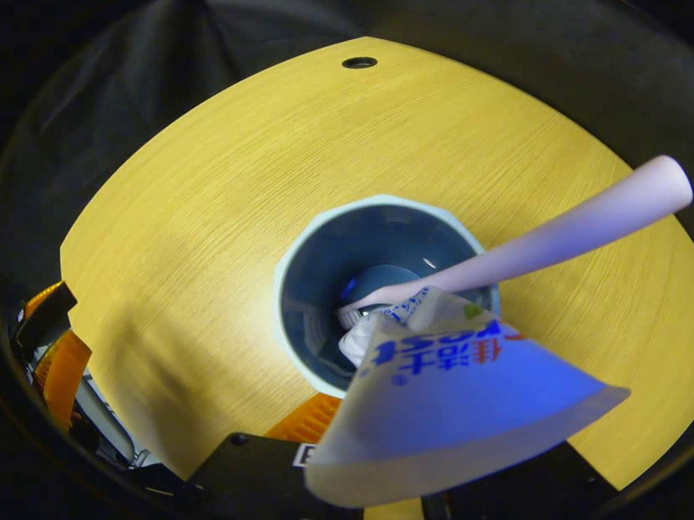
Which is at a greater distance from the camera, the surface at 555,310 or the surface at 256,185?
A: the surface at 256,185 B: the surface at 555,310

A

nearer the camera? the surface at 516,182 or the surface at 364,125
A: the surface at 364,125 B: the surface at 516,182

B

What's the depth of the surface at 564,130 in this frame?
A: 123mm B: 240mm

B

